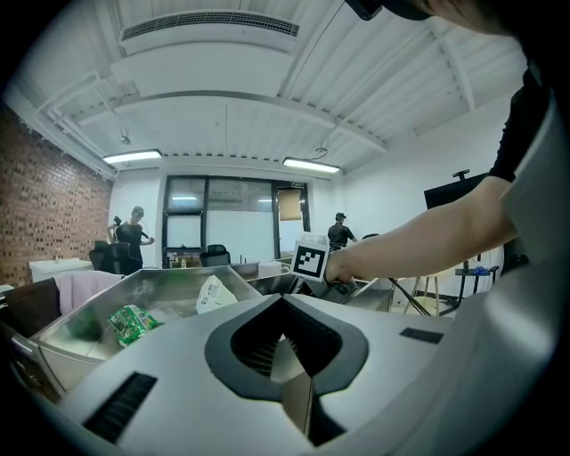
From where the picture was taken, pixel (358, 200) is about 3.12 metres away.
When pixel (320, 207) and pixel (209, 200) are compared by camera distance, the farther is pixel (320, 207).
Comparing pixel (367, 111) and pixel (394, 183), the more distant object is pixel (394, 183).
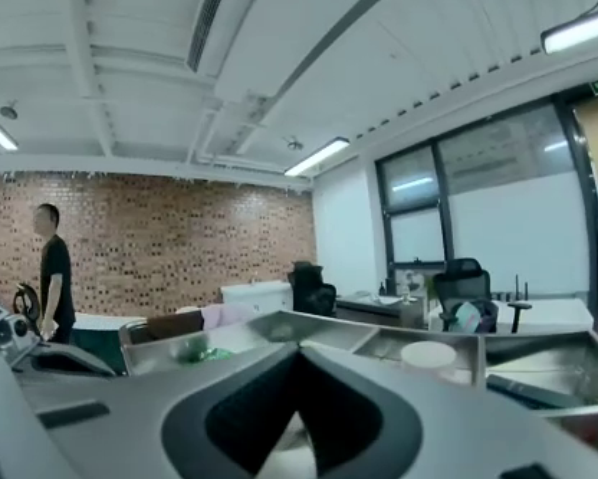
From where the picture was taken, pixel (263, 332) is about 0.63 metres away.
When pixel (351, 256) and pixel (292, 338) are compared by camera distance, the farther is pixel (351, 256).
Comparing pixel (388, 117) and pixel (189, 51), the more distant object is pixel (388, 117).
